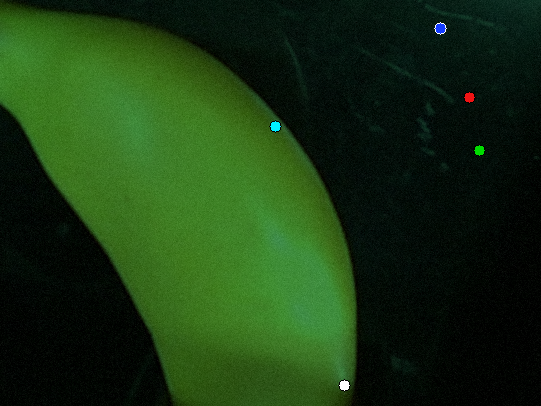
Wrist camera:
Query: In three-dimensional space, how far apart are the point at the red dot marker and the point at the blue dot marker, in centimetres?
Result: 2.2 centimeters
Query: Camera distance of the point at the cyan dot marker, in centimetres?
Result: 13.7 centimeters
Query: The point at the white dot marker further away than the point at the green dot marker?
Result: no
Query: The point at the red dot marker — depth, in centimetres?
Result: 21.1 centimeters
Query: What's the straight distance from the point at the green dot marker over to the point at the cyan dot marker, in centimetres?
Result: 10.0 centimeters
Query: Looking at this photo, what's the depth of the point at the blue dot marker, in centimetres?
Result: 20.4 centimeters
